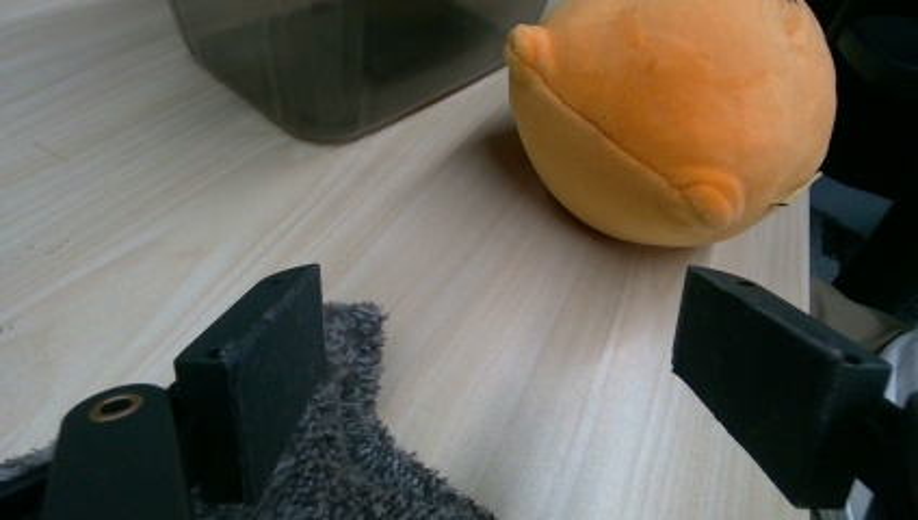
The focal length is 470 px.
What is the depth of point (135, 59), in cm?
24.9
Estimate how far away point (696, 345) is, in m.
0.093
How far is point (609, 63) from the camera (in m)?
0.166
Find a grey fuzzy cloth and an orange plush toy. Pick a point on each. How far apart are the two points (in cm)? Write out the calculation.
Grey fuzzy cloth: pixel (347, 464), depth ≈ 12.1 cm
Orange plush toy: pixel (670, 107), depth ≈ 16.1 cm
Offset across the image ≈ 14.6 cm
Depth offset = 16.1 − 12.1 = 4.0 cm
Straight-line distance = √(offset across the image² + depth offset²) = √(14.6² + 4.0²) = 15.1 cm
